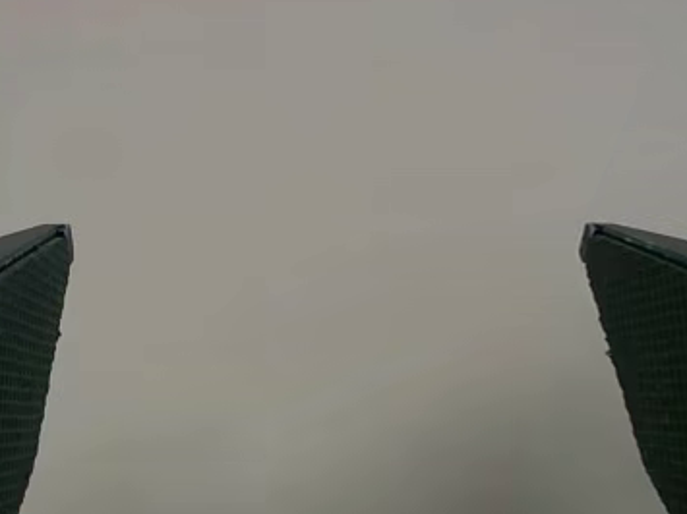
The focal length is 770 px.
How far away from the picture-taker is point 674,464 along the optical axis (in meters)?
0.088

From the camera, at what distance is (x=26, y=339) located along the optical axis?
83 millimetres

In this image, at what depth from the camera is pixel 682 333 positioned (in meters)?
0.085

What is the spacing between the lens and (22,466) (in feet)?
0.271

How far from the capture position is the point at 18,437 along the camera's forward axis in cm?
8.0

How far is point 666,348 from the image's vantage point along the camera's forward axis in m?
0.088

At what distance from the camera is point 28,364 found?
0.273ft
